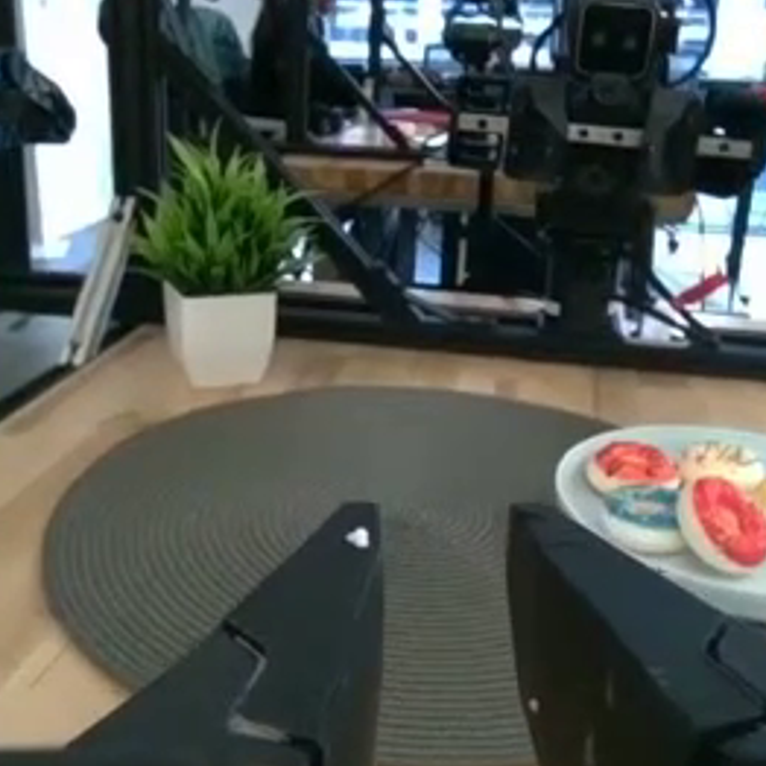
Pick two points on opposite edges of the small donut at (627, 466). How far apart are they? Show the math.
Real span ≈ 4.6 cm
Edge pixels: (586, 470), (670, 462)
Span in pixels = √((670 - 586)² + (470 - 462)²) = 84 px
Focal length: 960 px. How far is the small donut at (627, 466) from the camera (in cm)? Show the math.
Distance = focal length × real span / span in pixels = 960 × 4.6 / 84 = 52.6 cm
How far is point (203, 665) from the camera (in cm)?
6.7
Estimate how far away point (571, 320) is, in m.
0.743
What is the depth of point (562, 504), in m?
0.493
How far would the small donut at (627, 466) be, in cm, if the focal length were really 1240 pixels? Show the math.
Distance = focal length × real span / span in pixels = 1240 × 4.6 / 84 = 67.9 cm
